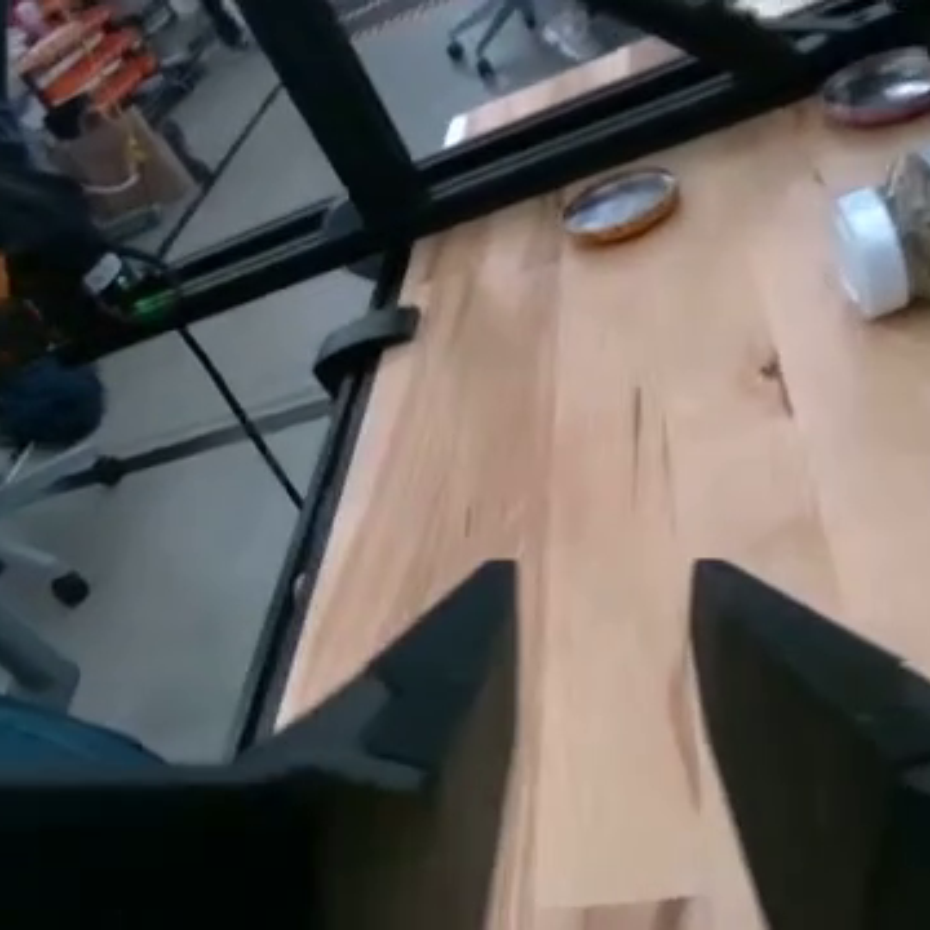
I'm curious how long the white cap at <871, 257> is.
around 4.2 cm
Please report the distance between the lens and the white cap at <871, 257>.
The depth is 28.7 cm.
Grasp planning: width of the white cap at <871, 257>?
2.2 cm, roughly.
